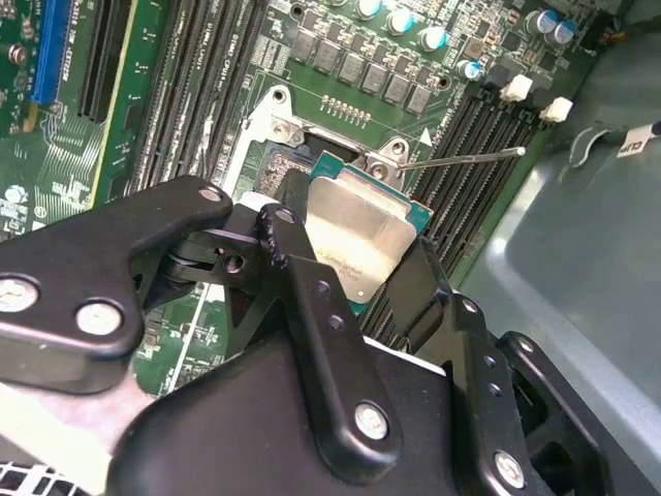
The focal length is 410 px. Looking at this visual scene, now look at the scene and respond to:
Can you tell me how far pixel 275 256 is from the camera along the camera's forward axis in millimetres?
95

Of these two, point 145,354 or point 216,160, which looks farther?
point 145,354

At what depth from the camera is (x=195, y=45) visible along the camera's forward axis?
0.523 ft

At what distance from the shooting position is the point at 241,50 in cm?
16.3

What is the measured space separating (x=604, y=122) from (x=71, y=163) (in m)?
0.23

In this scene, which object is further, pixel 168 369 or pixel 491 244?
pixel 168 369

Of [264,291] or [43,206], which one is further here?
[43,206]

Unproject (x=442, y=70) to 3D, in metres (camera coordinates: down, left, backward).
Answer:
(-0.074, -0.048, -0.172)

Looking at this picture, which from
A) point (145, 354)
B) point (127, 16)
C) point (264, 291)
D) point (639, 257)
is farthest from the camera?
point (145, 354)

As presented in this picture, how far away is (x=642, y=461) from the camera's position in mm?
109

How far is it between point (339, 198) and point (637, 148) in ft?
0.36

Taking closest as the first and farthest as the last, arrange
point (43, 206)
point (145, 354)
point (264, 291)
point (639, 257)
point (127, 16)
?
point (264, 291), point (639, 257), point (127, 16), point (43, 206), point (145, 354)

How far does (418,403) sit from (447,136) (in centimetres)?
13.1

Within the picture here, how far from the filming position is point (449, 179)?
0.617 ft

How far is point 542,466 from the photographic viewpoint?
3.72 inches

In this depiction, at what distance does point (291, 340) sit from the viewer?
3.04 inches

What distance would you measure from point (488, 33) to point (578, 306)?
11.4cm

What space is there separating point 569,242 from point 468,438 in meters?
0.12

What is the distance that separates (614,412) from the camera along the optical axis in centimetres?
12.0

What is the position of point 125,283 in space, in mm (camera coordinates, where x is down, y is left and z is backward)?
(6, 33, -66)

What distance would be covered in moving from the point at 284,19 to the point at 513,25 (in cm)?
9.4

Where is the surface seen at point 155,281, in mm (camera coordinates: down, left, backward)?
(8, 41, -96)

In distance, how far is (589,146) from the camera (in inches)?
6.46
